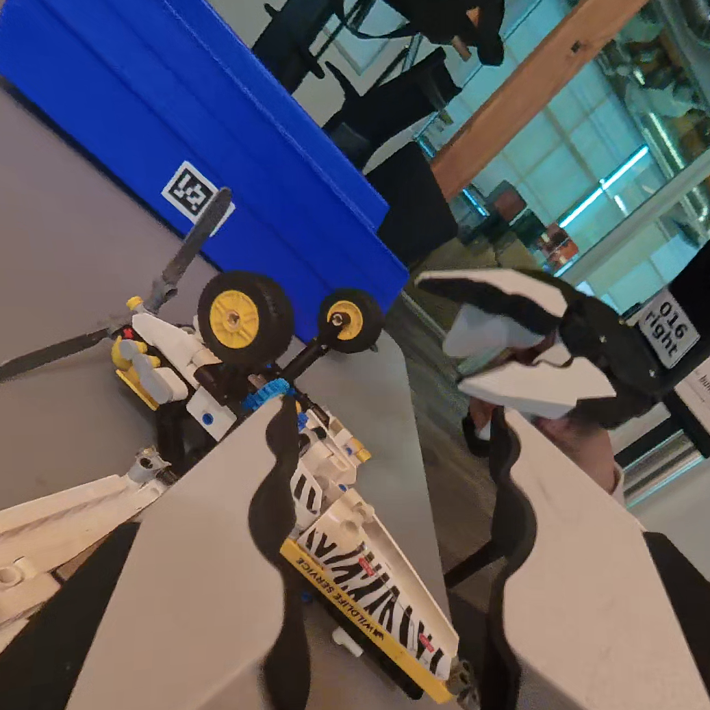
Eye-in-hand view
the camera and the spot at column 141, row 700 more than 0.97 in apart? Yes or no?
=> yes
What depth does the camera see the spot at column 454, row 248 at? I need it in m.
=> 5.166 m
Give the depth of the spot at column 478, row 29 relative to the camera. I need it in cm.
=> 151.4 cm
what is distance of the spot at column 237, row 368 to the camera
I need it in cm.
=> 21.4 cm
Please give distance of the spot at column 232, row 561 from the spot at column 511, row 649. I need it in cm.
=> 4.4 cm
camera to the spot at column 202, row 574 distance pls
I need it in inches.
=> 3.2 in
